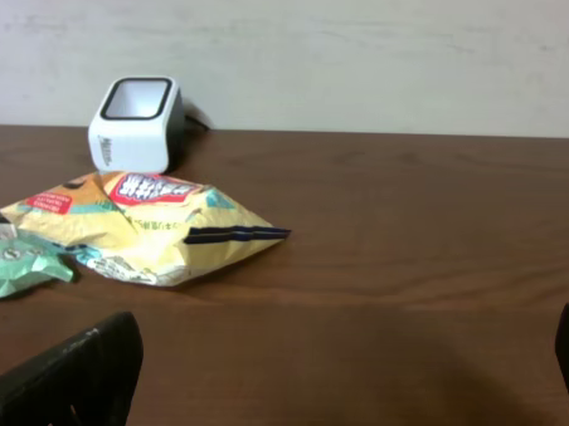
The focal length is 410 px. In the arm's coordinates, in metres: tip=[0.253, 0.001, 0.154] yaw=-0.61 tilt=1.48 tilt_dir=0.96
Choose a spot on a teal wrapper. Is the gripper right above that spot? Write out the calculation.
Teal wrapper: at (8, 264)
Where the gripper would land: below the picture
Error right in the picture ~ -0.257 m
Error up in the picture ~ 0.180 m
Picture right, in the arm's axes = (cos(yaw), sin(yaw)) = (cos(-0.61), sin(-0.61)) = (0.820, -0.573)
Picture up, in the arm's axes = (-sin(yaw), cos(yaw)) = (0.573, 0.820)
Move = error right * picture right + error up * picture up = -0.257 * (0.820, -0.573) + 0.180 * (0.573, 0.820) = (-0.108, 0.295) m
Goal = tip + move = (0.253, 0.001) + (-0.108, 0.295) = (0.145, 0.296) m
Length of the move = sqrt((-0.108)**2 + 0.295**2) = 0.314 m
Lined up (within 0.02 m)? 0.314 >= 0.02, so no
